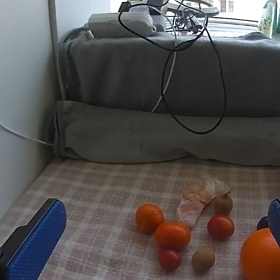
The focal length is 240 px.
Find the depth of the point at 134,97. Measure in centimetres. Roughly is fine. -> 44 cm
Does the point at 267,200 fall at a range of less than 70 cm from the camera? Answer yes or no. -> yes
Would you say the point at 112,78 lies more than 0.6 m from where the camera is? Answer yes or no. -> no
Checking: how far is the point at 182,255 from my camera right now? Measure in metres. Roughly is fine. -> 0.25 m
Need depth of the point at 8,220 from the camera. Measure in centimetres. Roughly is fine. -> 31 cm
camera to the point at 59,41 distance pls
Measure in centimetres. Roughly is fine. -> 42 cm
